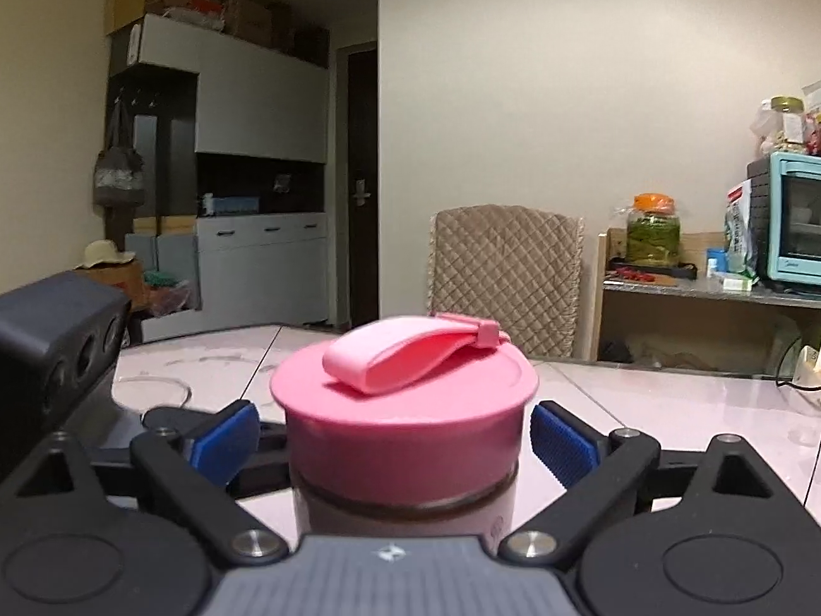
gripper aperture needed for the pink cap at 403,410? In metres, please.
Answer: 0.078
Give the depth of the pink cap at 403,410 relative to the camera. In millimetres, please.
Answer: 126
